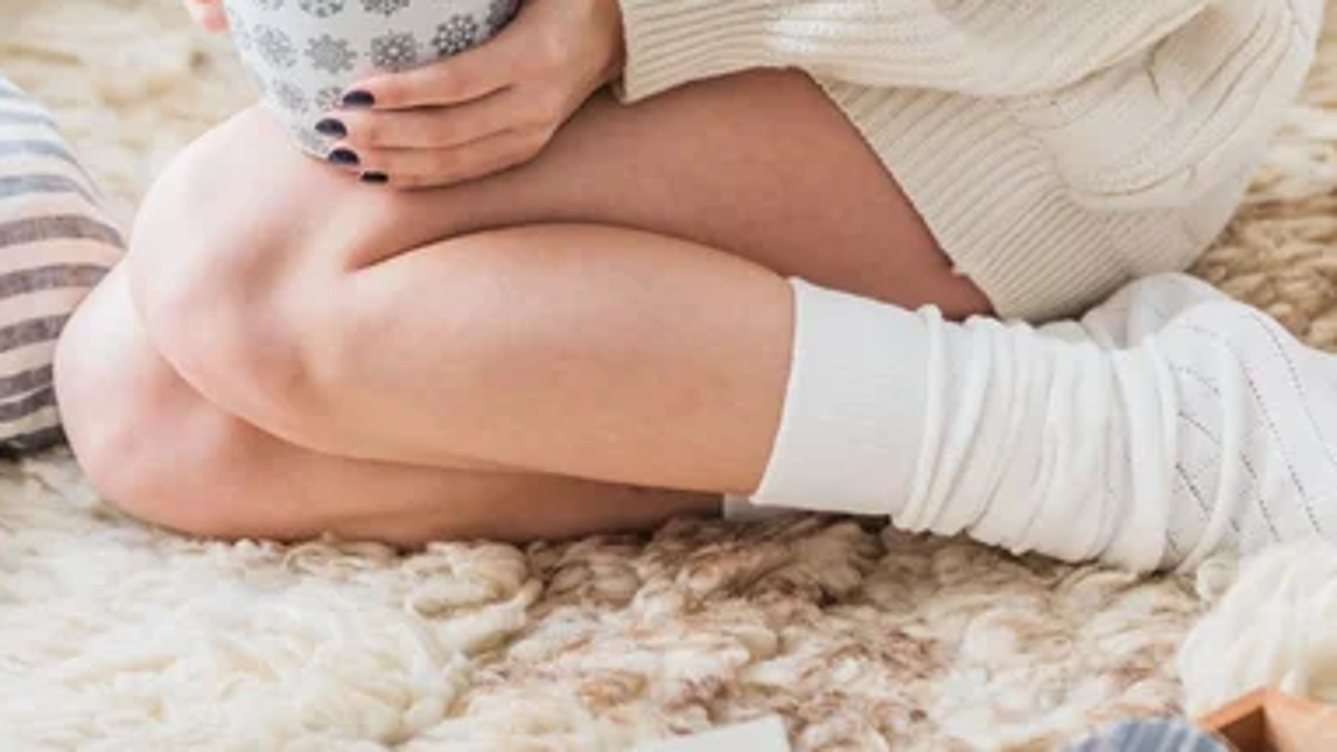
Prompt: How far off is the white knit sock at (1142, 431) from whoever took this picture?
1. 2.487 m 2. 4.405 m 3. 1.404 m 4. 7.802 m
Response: 3

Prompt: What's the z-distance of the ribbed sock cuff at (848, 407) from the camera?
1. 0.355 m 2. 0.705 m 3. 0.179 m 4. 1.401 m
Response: 4

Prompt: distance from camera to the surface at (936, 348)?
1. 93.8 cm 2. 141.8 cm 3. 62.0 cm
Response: 2

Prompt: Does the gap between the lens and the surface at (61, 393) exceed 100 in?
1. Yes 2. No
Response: 2

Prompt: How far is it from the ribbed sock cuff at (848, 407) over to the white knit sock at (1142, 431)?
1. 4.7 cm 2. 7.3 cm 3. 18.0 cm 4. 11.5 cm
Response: 4

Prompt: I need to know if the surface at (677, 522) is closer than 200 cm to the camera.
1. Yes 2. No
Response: 1

